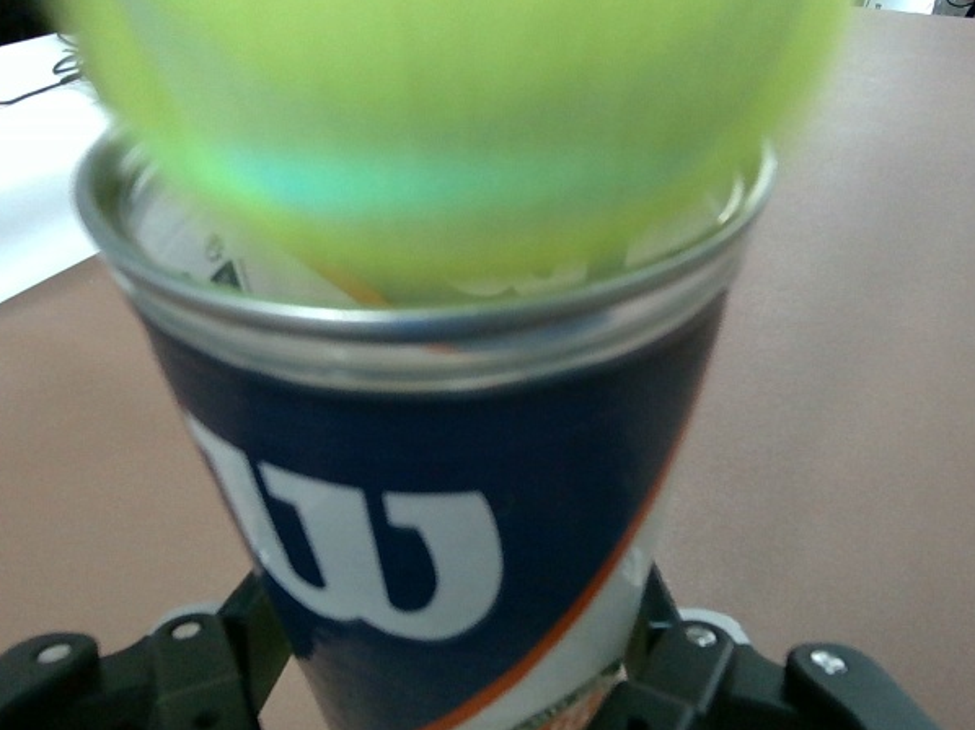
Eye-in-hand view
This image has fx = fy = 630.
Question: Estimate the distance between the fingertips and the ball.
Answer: The distance separating the ball from the fingertips is 0.125 metres.

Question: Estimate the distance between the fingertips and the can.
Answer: The distance separating the can from the fingertips is 0.103 metres.

